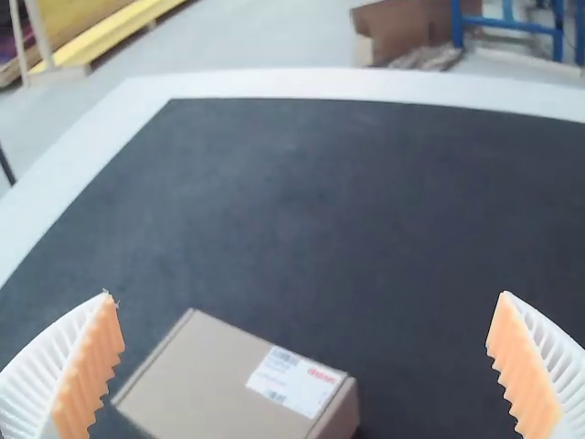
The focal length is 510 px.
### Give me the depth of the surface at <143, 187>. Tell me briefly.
From the lens, the surface at <143, 187> is about 804 millimetres away.

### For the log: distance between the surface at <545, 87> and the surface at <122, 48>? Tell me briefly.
A string stretched from the surface at <545, 87> to the surface at <122, 48> would measure 3965 millimetres.

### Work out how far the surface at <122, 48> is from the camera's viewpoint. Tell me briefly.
From where the picture was taken, the surface at <122, 48> is about 3981 millimetres away.

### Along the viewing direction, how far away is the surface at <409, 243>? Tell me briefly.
In this image, the depth of the surface at <409, 243> is roughly 613 millimetres.

